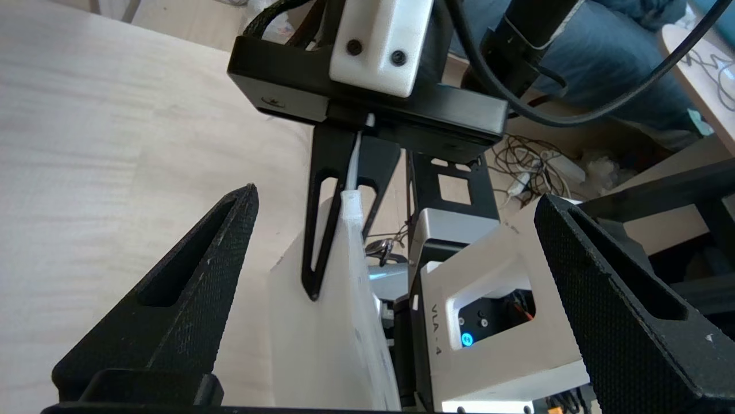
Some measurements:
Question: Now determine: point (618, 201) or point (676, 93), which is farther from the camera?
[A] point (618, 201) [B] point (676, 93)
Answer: [B]

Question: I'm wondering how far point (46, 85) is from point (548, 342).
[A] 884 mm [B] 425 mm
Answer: [B]

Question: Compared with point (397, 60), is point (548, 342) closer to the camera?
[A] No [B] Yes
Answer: [A]

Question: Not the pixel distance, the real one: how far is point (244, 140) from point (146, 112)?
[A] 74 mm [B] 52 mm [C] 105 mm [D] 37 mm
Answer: [A]

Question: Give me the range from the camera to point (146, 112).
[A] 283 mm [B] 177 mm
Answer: [A]

